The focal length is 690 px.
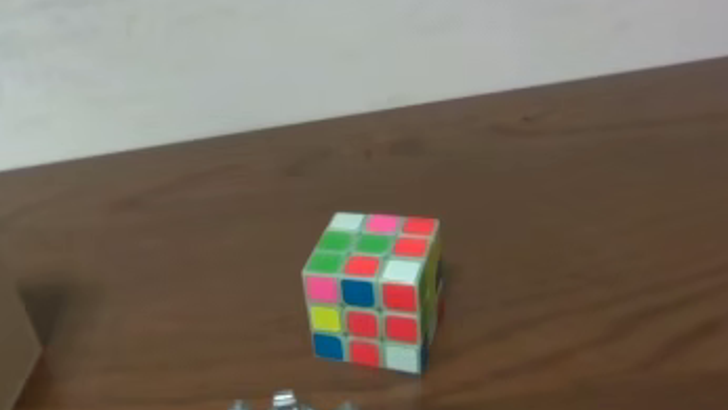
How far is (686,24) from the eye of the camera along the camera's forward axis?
24.70 inches

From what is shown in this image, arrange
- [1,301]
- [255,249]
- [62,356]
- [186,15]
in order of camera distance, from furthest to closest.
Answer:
[186,15]
[255,249]
[62,356]
[1,301]

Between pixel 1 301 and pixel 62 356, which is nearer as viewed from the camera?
pixel 1 301

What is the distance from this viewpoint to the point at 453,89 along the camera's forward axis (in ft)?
2.055

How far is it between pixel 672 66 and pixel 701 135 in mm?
136

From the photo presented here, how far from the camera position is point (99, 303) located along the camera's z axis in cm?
40.6

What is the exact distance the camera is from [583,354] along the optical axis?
1.121 ft

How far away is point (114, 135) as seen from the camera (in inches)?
23.53

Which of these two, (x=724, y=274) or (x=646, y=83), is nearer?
(x=724, y=274)

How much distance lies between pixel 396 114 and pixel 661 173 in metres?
0.217

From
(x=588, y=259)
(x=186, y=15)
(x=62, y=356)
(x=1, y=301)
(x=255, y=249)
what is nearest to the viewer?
(x=1, y=301)

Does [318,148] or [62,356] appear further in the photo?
[318,148]

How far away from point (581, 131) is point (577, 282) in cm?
19.0

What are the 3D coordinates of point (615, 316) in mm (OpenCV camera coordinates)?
(123, 56, 362)

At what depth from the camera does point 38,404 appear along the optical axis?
0.333 m

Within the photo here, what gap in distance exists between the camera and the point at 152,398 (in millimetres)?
333

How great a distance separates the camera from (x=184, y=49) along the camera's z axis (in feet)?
1.863

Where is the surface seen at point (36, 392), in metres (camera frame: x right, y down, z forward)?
(-0.175, 0.101, 0.341)

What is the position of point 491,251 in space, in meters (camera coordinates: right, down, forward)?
(0.073, 0.028, 0.420)

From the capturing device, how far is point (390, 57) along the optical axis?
60.2 cm

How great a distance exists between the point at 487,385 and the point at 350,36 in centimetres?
35.0

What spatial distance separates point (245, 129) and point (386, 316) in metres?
0.338

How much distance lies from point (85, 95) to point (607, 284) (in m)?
0.440
